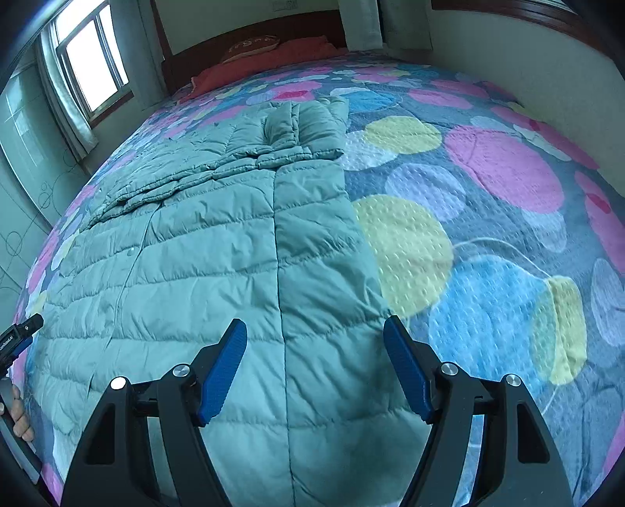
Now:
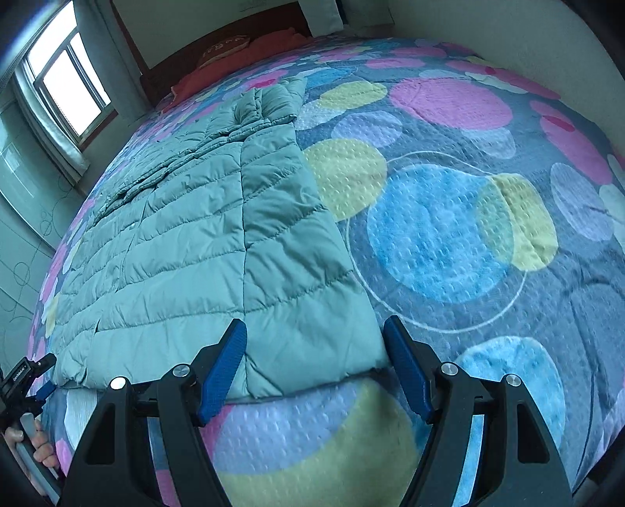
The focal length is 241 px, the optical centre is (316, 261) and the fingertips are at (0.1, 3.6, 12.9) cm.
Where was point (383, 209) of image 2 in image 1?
[446, 311]
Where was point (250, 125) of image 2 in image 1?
[285, 151]
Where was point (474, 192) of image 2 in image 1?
[533, 301]
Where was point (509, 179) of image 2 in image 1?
[562, 285]
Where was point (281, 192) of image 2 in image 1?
[334, 273]
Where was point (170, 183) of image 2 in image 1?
[180, 206]
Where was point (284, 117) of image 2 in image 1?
[329, 150]
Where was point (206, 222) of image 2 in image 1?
[228, 284]
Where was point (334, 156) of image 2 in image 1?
[392, 222]
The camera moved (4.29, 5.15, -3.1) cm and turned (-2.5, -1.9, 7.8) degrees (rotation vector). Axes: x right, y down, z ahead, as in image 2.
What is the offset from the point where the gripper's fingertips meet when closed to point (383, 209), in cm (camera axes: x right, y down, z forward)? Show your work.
In image 1: (446, 311)
Lens distortion: too large to triangulate
Estimated depth ~ 16.0 cm
Right of the camera ~ 4.6 cm
Down from the camera ~ -3.6 cm
From the fingertips = (right, down, depth) - fingertips = (4.6, -3.6, 16.0) - (0.1, 3.6, 12.9) = (4.5, -7.2, 3.1) cm
Would closing now pinch that exact spot? no
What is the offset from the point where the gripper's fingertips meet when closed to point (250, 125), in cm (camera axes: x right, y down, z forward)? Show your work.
In image 1: (285, 151)
Lens distortion: too large to triangulate
Estimated depth ~ 26.0 cm
Right of the camera ~ -8.4 cm
Down from the camera ~ -17.3 cm
From the fingertips = (right, down, depth) - fingertips = (-8.4, -17.3, 26.0) - (0.1, 3.6, 12.9) = (-8.5, -20.9, 13.1) cm
Would closing now pinch that exact spot? no
